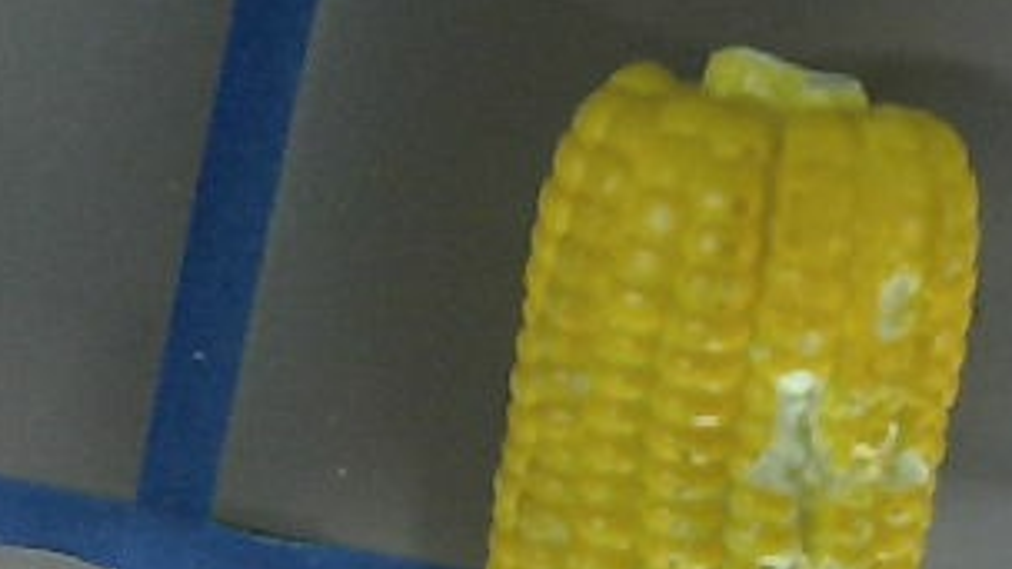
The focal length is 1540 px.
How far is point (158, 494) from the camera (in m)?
0.21
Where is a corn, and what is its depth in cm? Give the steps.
Location: (747, 307)
Edge pixels: (497, 484), (922, 545)
Apparent size = sqrt((922 - 497)^2 + (545 - 484)^2) = 429 px
True size: about 4.9 cm
Depth = focal length * true size / apparent size = 1540 * 4.9 / 429 = 17.6 cm
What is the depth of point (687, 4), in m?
0.20
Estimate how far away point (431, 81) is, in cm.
20.1
